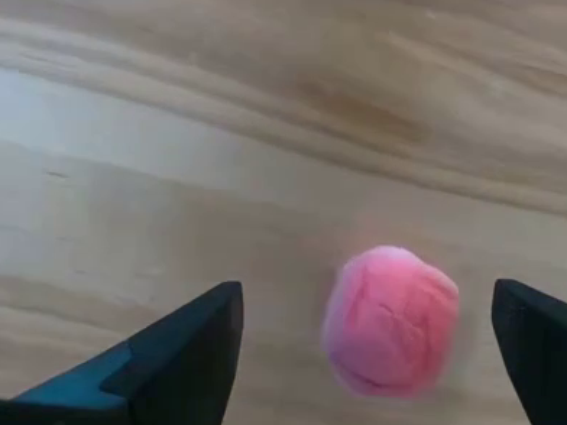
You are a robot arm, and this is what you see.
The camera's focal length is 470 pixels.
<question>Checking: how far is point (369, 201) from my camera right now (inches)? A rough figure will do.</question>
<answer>4 inches.</answer>
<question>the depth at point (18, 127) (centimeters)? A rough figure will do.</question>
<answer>12 centimeters.</answer>
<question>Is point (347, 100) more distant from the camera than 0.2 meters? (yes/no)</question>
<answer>No.</answer>
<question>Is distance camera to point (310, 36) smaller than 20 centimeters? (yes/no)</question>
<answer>Yes.</answer>
